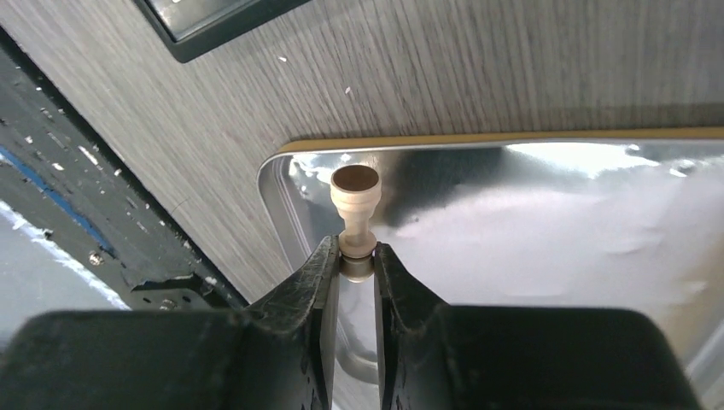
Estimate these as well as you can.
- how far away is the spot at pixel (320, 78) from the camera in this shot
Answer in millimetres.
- 122 millimetres
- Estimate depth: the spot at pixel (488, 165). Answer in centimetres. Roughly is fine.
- 12 centimetres
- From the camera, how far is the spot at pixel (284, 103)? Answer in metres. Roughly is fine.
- 0.13 metres
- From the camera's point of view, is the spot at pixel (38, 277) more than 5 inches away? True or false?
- true
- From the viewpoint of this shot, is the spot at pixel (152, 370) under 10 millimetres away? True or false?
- false
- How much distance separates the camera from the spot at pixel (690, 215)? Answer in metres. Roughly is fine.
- 0.12 metres
